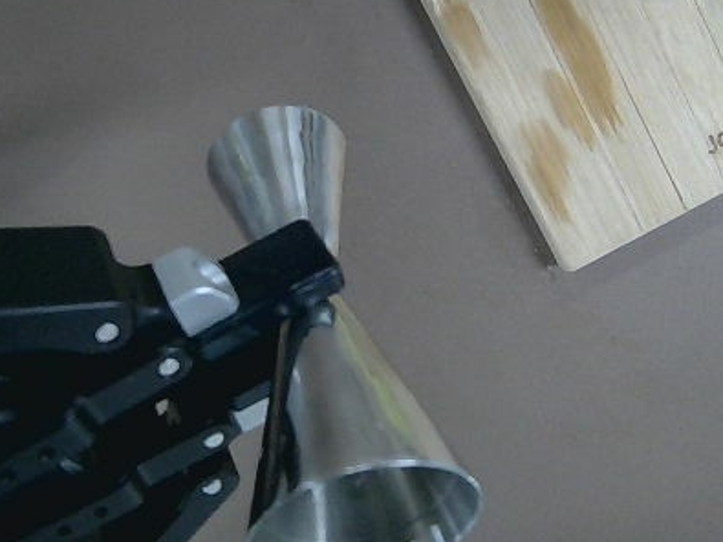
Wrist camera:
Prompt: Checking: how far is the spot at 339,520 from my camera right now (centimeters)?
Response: Approximately 18.8 cm

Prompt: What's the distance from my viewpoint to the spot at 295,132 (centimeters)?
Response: Approximately 23.1 cm

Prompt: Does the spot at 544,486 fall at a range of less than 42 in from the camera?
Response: Yes

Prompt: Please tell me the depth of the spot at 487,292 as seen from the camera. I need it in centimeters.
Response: Approximately 43.3 cm

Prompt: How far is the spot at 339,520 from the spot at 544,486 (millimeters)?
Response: Approximately 296 mm

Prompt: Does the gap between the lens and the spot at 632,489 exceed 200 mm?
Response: Yes

